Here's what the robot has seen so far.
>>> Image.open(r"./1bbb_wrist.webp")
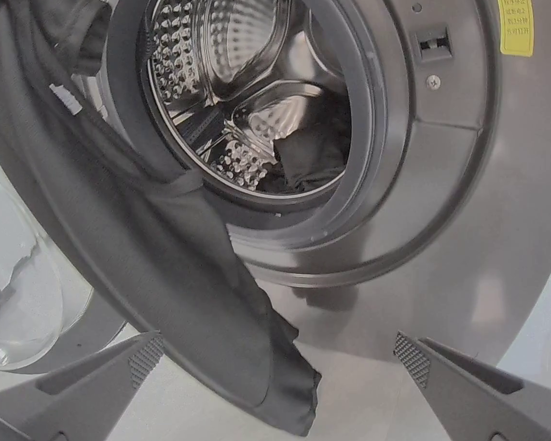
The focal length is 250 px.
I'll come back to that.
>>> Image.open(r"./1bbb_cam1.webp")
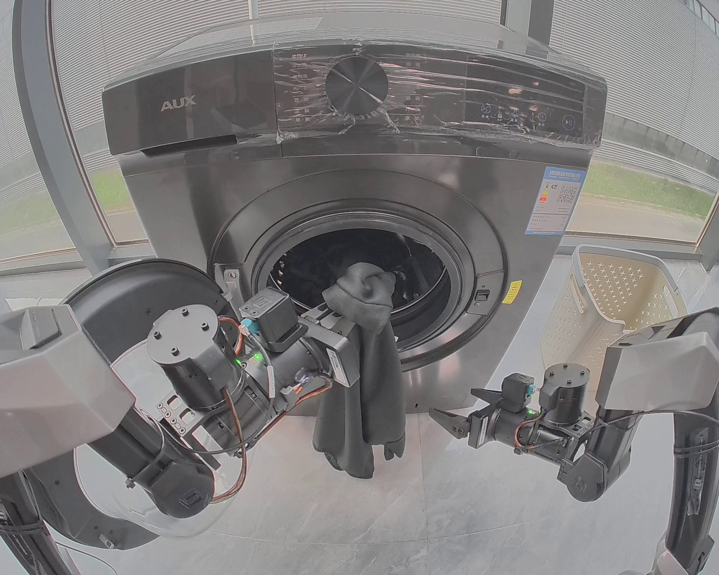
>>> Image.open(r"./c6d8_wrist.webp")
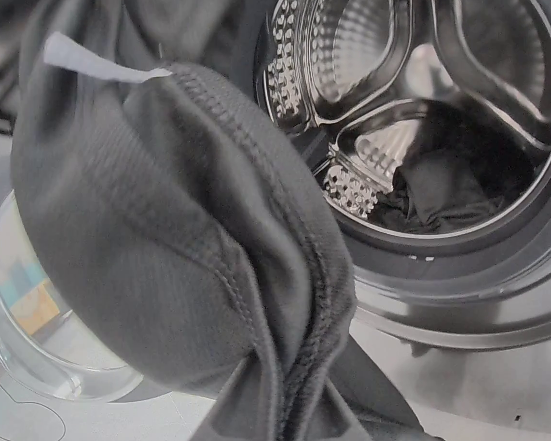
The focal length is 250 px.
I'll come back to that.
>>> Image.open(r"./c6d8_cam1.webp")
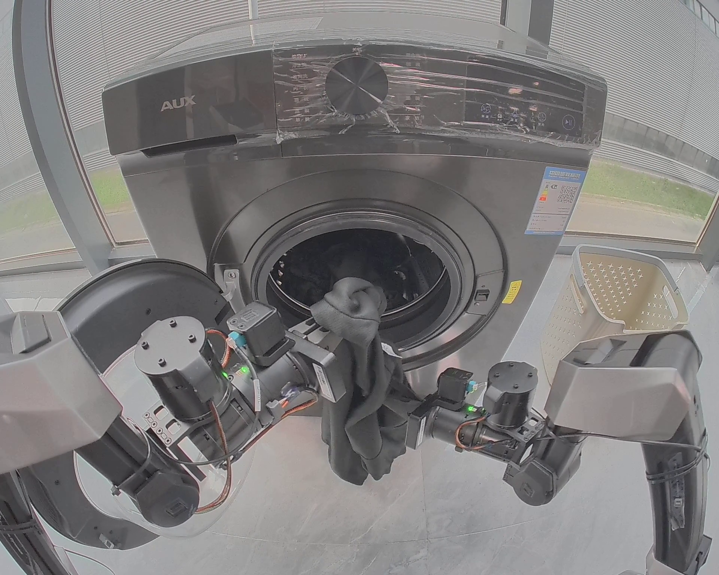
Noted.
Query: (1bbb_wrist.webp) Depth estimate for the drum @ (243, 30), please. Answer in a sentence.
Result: I'd estimate 16.3 inches.
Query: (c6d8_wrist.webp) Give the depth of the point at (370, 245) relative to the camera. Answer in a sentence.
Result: It's 11.7 inches away.
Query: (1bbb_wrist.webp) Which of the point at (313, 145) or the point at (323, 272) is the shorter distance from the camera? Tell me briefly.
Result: The point at (323, 272), it seems.
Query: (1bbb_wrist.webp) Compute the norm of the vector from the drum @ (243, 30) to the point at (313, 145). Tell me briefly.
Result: Roughly 11.0 inches.
